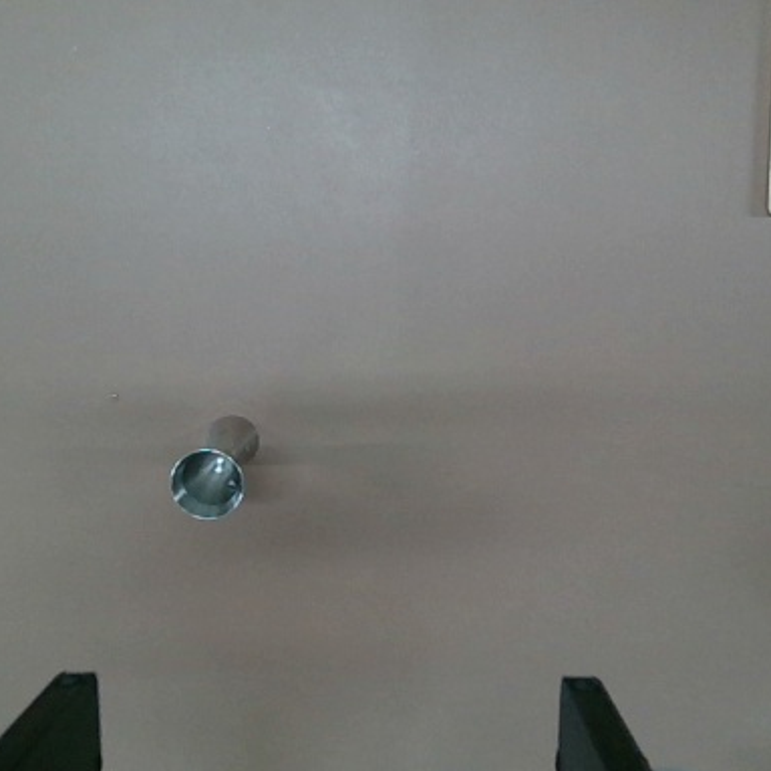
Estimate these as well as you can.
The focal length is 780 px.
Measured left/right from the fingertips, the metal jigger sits 11.6 cm left.
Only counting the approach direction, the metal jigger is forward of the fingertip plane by 38.3 cm.
